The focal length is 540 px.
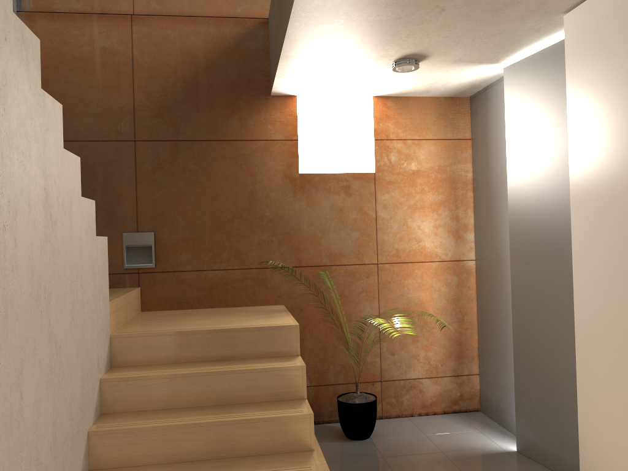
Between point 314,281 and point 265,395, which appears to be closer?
point 265,395

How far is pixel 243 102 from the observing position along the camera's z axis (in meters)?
4.12

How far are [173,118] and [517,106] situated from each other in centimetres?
241

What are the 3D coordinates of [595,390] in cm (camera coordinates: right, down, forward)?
(135, 74, 260)

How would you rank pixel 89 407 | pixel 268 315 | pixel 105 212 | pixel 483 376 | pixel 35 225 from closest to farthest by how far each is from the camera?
pixel 35 225 < pixel 89 407 < pixel 268 315 < pixel 105 212 < pixel 483 376

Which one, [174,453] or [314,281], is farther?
[314,281]

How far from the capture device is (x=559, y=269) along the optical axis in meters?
3.14

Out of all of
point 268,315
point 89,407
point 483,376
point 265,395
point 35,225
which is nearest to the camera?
point 35,225

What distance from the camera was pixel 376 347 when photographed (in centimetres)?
424

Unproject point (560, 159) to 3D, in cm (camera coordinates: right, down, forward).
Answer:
(141, -43, 311)

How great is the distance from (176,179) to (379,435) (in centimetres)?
238

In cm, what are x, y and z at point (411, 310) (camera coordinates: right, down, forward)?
(77, 59, 429)

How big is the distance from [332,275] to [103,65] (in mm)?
2295

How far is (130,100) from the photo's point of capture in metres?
4.00

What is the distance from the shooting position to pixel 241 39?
4120 millimetres

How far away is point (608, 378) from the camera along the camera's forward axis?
2.51 m

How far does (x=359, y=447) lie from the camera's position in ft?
12.1

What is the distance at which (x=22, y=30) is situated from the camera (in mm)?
1850

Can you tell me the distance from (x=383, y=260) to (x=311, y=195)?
76 cm

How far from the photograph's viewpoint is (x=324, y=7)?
2.61 m

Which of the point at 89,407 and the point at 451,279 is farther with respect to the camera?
the point at 451,279

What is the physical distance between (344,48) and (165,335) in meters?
1.94

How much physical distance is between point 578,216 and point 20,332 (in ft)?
8.13
